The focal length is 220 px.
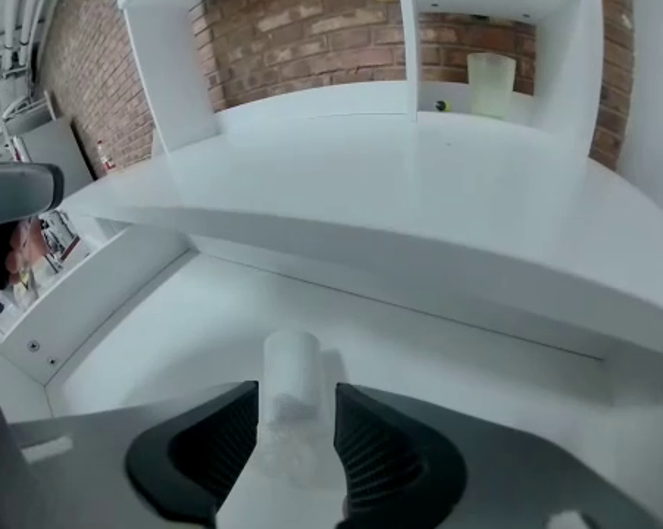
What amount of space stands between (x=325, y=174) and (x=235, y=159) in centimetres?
11.7

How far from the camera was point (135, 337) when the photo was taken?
0.178m

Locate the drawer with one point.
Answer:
[162, 318]

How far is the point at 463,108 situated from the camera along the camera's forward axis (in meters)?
0.423

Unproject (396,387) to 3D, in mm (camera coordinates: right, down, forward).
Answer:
(47, 84, 140)

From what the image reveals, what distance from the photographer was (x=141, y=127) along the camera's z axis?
933 mm

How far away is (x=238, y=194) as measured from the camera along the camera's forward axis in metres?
0.091

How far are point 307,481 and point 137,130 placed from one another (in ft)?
5.730

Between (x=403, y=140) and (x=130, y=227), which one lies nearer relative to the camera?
(x=403, y=140)

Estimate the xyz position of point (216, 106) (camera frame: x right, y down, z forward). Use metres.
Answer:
(-0.446, -0.661, 0.740)

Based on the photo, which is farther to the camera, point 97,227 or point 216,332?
point 97,227

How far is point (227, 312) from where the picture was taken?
0.667 ft

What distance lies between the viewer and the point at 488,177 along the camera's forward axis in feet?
0.303

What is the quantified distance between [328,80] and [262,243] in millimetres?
747

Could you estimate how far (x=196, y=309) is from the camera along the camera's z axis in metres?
0.208

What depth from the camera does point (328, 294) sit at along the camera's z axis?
0.214 meters

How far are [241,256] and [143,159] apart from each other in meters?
1.573

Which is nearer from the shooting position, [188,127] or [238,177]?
[238,177]
